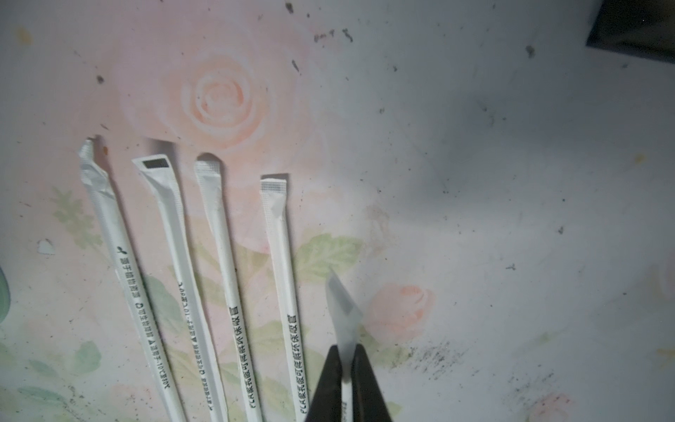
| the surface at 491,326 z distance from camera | 6.3 inches. |
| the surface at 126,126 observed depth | 4.7 inches. |
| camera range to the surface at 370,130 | 4.7 inches. |
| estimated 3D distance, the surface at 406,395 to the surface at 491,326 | 3.2 inches. |
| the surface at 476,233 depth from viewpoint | 5.4 inches. |
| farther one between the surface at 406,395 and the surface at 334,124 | The surface at 406,395. |
